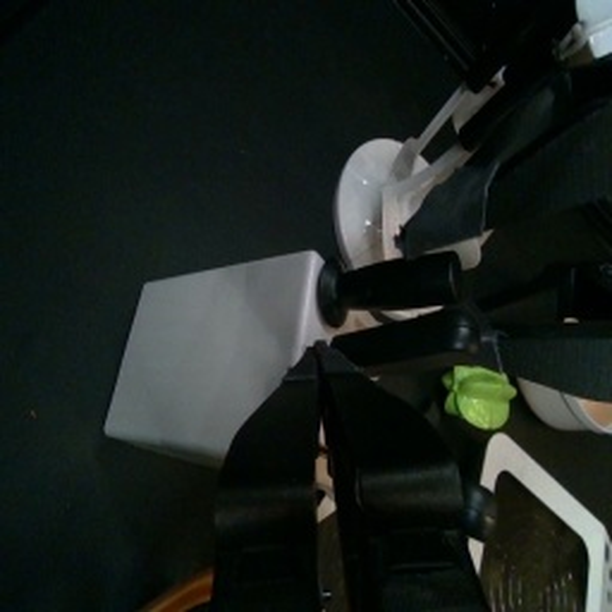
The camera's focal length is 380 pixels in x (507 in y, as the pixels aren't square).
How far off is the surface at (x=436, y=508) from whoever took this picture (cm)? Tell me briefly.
It's about 7.1 cm away.
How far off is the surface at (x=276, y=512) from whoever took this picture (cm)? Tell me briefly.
It's about 6.9 cm away.
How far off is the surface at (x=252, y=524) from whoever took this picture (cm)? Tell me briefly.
It's about 6.9 cm away.
